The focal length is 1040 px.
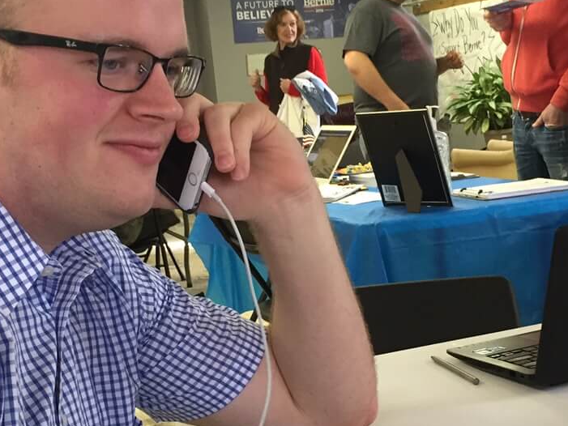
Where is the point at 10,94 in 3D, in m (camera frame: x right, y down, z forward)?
(-0.27, -0.11, 1.05)

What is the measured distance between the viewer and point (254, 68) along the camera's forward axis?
39.8ft

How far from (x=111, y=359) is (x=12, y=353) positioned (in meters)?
0.27

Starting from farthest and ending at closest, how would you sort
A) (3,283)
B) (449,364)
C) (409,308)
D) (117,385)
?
(409,308), (449,364), (117,385), (3,283)

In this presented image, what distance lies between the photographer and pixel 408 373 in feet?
4.94

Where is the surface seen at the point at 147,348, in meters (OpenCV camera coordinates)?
(-0.17, 0.17, 1.28)

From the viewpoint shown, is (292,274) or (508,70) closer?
(292,274)

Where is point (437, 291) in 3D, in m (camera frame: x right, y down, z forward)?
(0.30, 0.15, 2.02)

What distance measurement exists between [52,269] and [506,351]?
0.69 m

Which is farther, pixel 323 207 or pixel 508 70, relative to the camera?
pixel 508 70

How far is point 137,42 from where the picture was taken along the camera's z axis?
1.10 m

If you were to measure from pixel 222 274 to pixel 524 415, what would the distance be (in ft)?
9.75

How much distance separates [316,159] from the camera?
4272 millimetres

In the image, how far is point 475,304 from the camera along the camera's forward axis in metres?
2.02

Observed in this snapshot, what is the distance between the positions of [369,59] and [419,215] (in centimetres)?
164

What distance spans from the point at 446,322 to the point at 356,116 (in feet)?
4.64

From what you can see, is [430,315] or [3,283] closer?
[3,283]

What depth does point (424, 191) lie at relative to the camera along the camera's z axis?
10.2ft

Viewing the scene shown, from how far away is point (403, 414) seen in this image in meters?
1.32

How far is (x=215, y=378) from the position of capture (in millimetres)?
1300

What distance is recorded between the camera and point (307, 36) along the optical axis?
12.4 meters

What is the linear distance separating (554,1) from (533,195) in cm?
104

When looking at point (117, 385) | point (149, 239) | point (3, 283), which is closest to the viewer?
point (3, 283)
